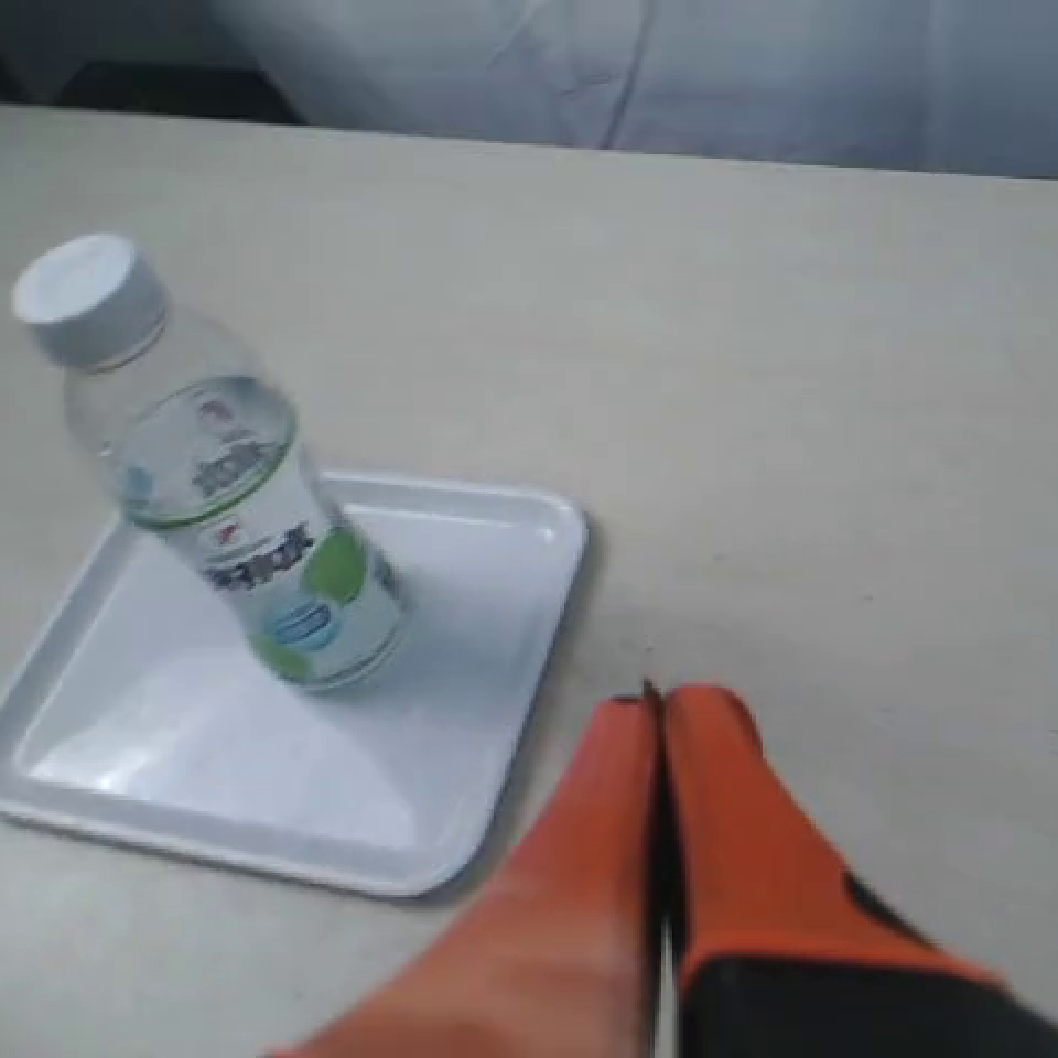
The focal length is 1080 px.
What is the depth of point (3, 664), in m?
0.545
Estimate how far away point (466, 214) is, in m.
0.720
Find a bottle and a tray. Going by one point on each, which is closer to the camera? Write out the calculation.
Bottle: pixel (188, 435), depth ≈ 37.7 cm
Tray: pixel (139, 728), depth ≈ 51.0 cm
Comparison: 37.7 < 51.0
Closer: bottle
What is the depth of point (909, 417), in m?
0.562
